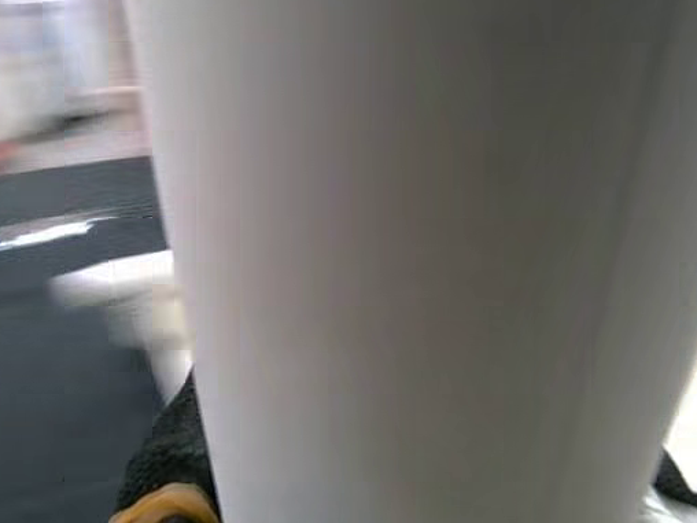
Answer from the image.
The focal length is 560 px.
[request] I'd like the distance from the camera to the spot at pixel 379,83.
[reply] 4 centimetres
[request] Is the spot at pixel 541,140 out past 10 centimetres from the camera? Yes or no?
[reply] No
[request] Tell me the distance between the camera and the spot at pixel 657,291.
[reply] 5 centimetres
